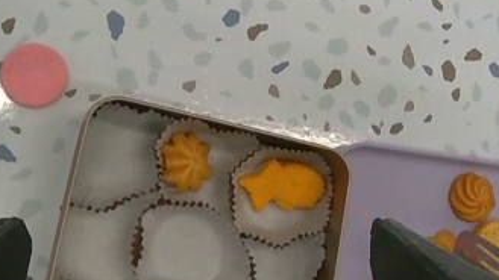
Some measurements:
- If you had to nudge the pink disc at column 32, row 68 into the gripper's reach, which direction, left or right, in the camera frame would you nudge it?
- right
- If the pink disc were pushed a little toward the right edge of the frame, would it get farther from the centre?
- no
